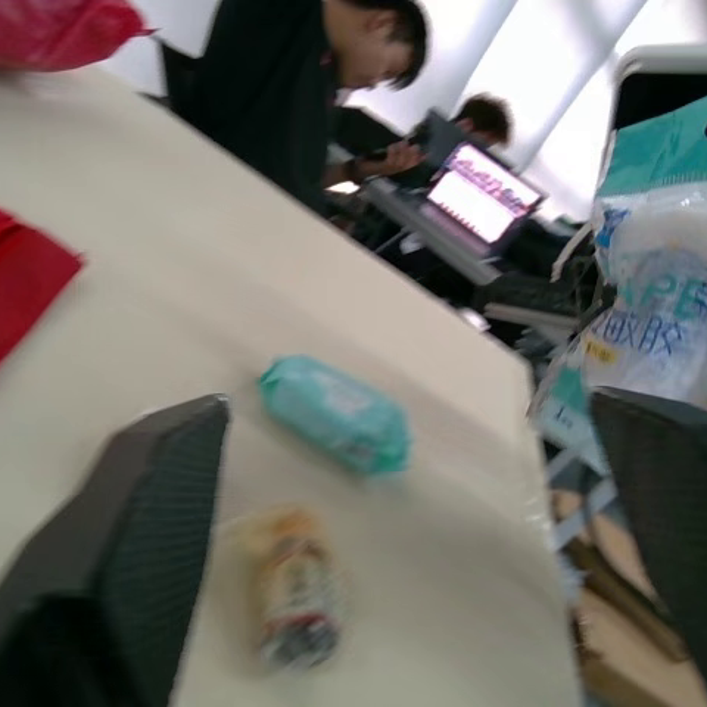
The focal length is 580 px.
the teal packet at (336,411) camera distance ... 300 millimetres
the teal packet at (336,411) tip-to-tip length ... 88 millimetres
